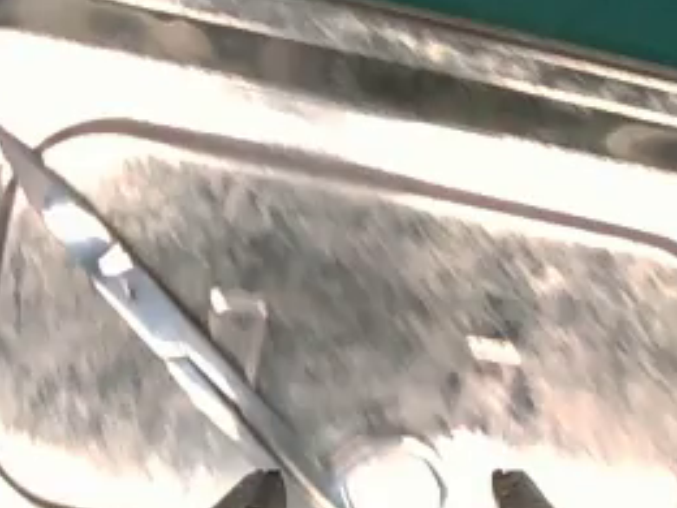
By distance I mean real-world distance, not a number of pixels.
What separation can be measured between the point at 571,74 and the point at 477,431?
0.286 feet

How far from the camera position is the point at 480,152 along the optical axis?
237 mm

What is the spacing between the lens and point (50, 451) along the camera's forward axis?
0.244 meters

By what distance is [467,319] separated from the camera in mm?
240

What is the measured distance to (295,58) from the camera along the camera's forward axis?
0.236m

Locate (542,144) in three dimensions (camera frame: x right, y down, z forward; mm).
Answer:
(48, -26, 237)

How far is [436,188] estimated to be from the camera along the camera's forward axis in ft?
0.780

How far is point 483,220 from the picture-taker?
0.782ft

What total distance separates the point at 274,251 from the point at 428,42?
0.059 metres

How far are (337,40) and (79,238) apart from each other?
7.4cm

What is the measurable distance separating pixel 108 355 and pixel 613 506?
0.127 m

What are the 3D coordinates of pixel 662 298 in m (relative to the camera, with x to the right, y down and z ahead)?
(0.078, 0.011, 0.239)

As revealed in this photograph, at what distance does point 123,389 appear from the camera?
0.242 metres

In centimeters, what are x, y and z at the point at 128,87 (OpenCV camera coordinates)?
(-4.7, -3.7, 23.7)

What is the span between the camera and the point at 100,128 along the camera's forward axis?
238 mm

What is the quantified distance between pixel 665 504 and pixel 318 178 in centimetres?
11.7

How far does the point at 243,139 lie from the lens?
0.237 m

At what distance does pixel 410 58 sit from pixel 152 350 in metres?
0.090
